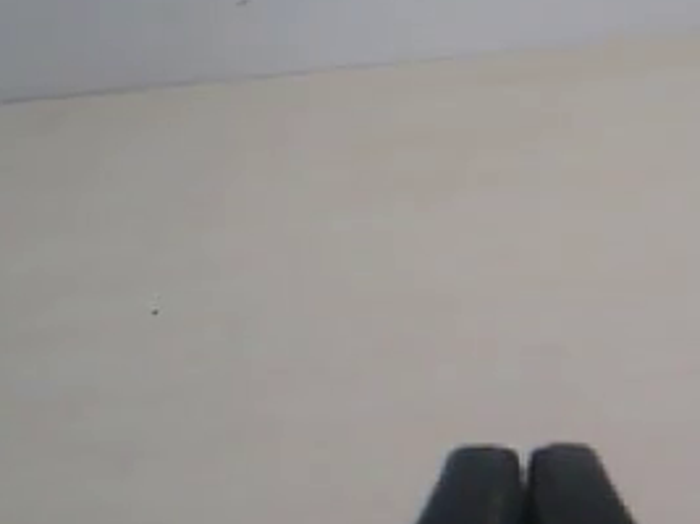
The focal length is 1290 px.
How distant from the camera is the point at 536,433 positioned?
16.77 inches

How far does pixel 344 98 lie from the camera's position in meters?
0.667

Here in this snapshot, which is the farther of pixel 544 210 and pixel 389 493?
pixel 544 210

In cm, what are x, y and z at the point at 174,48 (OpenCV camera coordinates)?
(-9.3, -11.4, 70.3)

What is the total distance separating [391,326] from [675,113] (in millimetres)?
201

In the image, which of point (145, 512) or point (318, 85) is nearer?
point (145, 512)

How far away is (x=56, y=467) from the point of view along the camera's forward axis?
1.488 ft

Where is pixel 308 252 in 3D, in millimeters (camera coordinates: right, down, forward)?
(-17, -4, 543)

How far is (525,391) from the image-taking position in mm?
446

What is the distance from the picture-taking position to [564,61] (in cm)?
67.0

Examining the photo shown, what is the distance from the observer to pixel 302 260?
0.540m

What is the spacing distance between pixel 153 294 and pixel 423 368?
0.126 metres

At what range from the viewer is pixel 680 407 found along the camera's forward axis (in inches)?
16.73

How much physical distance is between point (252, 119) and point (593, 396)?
285 millimetres

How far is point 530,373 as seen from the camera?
17.86 inches

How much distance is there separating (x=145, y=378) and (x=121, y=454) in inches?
1.59

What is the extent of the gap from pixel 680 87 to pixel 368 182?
0.167m

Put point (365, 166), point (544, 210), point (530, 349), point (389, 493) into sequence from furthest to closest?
point (365, 166), point (544, 210), point (530, 349), point (389, 493)

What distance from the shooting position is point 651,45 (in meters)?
0.672

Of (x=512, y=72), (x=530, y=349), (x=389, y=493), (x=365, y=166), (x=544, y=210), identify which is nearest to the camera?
(x=389, y=493)

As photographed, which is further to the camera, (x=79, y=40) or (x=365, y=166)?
(x=79, y=40)

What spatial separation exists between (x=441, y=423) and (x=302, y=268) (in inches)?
4.70

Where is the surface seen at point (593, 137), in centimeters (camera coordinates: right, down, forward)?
(11.3, -5.8, 59.3)
